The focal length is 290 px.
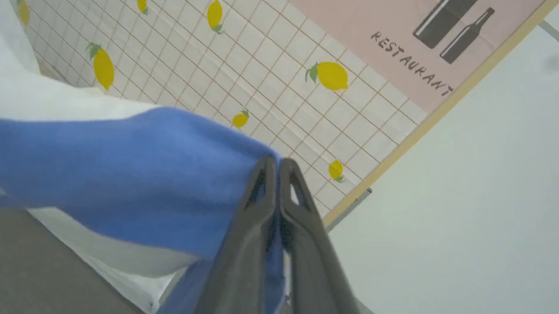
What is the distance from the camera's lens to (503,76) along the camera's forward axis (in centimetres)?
63.4

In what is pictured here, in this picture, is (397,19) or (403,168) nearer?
(397,19)

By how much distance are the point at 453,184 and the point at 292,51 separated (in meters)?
0.507

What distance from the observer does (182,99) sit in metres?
0.674

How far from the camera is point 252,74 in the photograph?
0.606m

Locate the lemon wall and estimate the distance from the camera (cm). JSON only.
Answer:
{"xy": [242, 55], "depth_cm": 60.1}

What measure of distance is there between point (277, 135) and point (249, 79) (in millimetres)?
133

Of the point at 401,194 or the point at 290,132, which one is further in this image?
the point at 401,194

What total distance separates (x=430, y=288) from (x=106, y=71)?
1035 mm

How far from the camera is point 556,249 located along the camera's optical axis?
2.322 feet

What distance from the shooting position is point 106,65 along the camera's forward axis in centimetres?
71.0

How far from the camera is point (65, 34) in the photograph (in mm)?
720

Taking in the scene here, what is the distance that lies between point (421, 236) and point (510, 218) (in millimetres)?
203

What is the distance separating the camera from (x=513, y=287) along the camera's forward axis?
76.2 cm

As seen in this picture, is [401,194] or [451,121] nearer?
[451,121]

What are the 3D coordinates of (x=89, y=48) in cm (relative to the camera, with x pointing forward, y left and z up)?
(71.1, 49.1, 28.0)

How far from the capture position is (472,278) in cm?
78.4

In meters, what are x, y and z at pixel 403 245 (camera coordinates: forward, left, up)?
(0.811, -0.330, -0.234)
